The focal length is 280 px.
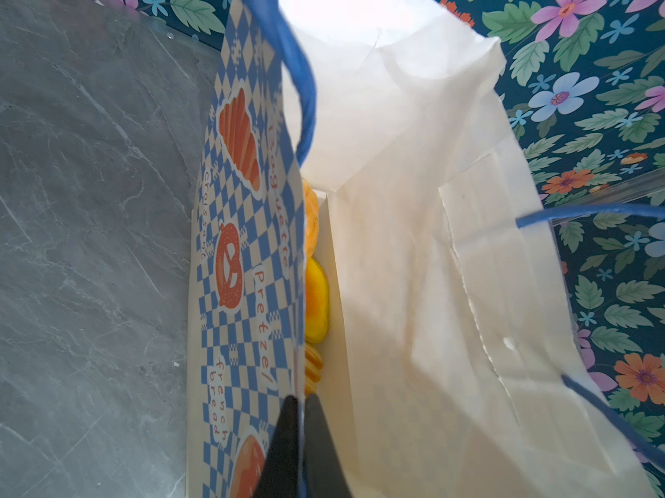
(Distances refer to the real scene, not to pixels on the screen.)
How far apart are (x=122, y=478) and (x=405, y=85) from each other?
1.211 ft

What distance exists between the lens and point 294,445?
2.71 inches

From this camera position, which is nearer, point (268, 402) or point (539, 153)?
point (268, 402)

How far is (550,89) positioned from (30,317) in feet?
2.429

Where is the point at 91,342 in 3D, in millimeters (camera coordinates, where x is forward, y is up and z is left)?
(240, -83, 228)

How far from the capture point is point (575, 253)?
76.7cm

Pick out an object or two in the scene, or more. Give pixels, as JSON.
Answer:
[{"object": "blue cord handle", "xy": [613, 209]}]

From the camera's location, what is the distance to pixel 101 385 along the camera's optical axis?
0.772 ft

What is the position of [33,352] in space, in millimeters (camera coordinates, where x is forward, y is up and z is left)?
(218, -85, 263)

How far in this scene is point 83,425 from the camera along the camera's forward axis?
8.74 inches

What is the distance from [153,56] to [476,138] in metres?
0.414

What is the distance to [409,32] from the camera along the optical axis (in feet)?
0.481

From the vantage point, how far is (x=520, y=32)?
41.0 cm

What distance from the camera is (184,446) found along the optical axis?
0.255 metres

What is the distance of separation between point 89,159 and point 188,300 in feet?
0.601

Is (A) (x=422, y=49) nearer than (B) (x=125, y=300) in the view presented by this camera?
Yes

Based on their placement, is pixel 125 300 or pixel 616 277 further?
pixel 616 277

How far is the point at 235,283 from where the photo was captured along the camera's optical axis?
0.125 meters
